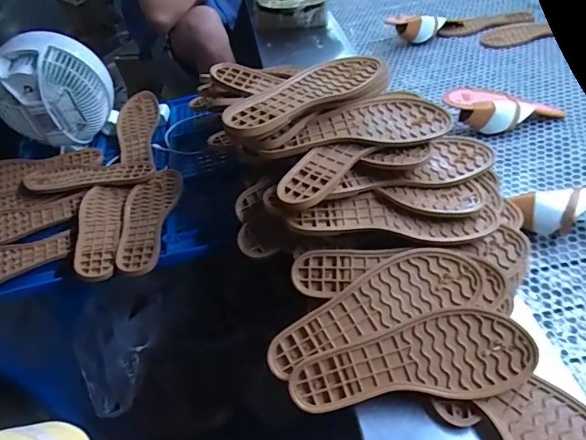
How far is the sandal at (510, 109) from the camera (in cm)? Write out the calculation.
Endpoints: (446, 92), (561, 118)
True span ≈ 21.8 cm
Span in the image = √((561 - 446)² + (118 - 92)²) = 118 px
Focal length ≈ 440 px
Distance = focal length × true span / span in the image = 440 × 21.8 / 118 = 81.3 cm
